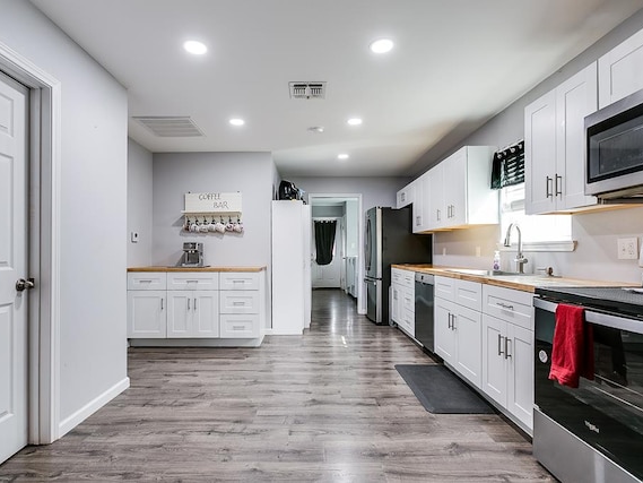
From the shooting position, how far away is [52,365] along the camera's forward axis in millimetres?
1898

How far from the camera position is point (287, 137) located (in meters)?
4.01

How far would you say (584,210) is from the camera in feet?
7.38

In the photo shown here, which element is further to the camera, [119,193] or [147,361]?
[147,361]

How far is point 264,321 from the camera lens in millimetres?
4530

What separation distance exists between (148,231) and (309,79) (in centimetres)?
297

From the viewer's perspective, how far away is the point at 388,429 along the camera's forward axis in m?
2.15

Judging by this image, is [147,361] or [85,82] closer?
[85,82]

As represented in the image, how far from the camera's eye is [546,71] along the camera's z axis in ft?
8.67

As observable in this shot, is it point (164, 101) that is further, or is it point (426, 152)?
point (426, 152)

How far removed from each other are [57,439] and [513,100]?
4.12 metres

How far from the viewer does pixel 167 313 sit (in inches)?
151

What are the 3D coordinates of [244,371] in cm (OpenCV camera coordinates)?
(-70, 117, 315)

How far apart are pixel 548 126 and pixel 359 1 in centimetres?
140

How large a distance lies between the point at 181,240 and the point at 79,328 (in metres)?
2.47

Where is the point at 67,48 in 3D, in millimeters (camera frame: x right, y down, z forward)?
(-1532, -1163, 2055)

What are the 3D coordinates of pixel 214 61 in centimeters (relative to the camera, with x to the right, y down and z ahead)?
(-74, -123, 239)

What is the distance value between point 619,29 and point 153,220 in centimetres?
469

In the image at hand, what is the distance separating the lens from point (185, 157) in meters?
4.55

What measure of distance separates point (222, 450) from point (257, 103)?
8.65 feet

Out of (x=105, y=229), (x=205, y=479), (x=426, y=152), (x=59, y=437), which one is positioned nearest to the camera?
(x=205, y=479)

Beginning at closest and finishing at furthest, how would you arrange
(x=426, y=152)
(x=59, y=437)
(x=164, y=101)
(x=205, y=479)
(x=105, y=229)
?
(x=205, y=479) → (x=59, y=437) → (x=105, y=229) → (x=164, y=101) → (x=426, y=152)

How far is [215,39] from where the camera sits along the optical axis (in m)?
2.13
